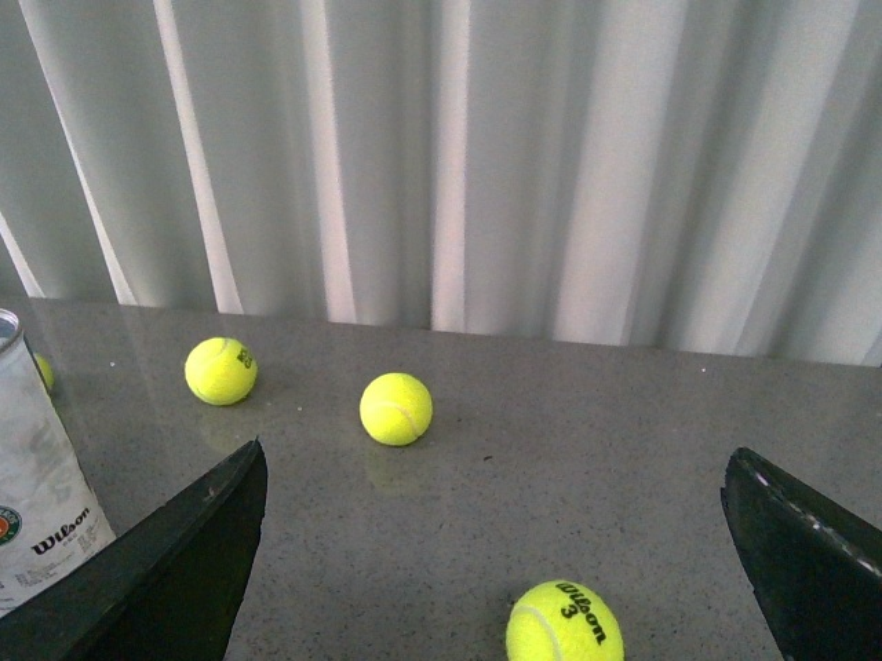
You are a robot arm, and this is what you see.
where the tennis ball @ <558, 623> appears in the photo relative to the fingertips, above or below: below
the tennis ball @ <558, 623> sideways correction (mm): right by 57
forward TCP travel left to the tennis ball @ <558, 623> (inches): 4.2
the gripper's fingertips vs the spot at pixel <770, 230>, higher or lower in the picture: lower
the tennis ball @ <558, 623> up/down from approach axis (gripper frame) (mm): down by 219
